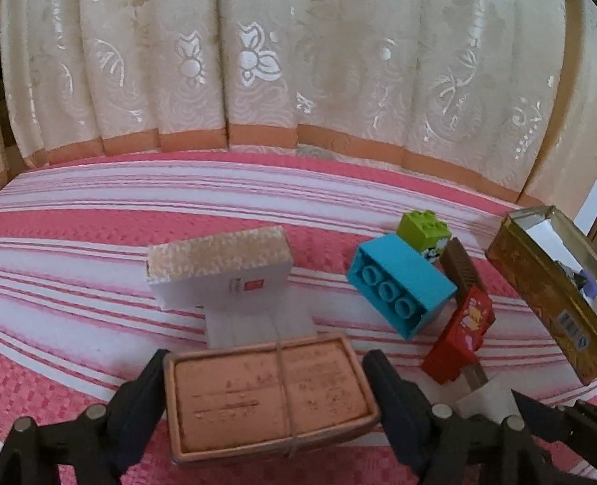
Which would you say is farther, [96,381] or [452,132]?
[452,132]

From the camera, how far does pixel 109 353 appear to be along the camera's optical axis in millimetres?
124

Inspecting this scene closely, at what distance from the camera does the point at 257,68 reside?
0.286 metres

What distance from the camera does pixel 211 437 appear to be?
70mm

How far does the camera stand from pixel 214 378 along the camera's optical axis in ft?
0.283

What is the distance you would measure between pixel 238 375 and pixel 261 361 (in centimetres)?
1.0

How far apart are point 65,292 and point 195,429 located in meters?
0.157

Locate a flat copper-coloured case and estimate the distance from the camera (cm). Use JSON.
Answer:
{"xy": [270, 398], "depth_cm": 8.4}

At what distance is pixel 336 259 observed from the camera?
215 mm

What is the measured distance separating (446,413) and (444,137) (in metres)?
0.396

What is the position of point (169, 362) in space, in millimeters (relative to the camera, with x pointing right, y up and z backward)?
(-46, -42, -87)

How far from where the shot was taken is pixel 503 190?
407mm

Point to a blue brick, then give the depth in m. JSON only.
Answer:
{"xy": [400, 282], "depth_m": 0.158}

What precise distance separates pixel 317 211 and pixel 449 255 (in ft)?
0.417

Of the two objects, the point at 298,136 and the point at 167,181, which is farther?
the point at 298,136

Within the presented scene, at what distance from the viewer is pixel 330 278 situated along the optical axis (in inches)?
7.76

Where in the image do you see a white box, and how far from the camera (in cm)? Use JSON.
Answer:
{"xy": [221, 273], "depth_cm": 13.6}

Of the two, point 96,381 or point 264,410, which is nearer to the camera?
point 264,410

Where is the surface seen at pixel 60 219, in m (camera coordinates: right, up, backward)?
(-0.238, 0.033, -0.213)

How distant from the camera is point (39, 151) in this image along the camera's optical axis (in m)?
0.307
